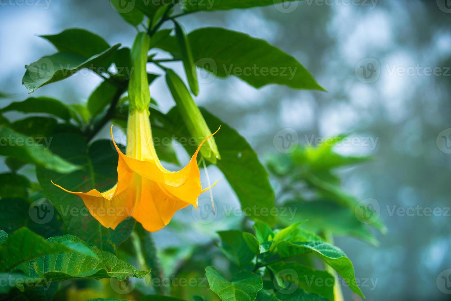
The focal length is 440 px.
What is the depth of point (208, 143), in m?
0.534
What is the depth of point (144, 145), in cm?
51.1
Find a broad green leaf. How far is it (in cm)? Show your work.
Pixel: (243, 59)
Opposite edges: (167, 37), (325, 90)
Size in the image = sqrt((325 - 167)**2 + (90 - 37)**2) = 167 px
Physical size ~ 23.3 cm
Distance = focal length * physical size / size in the image = 440 * 23.3 / 167 = 61.4 cm
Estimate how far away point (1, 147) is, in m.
0.563
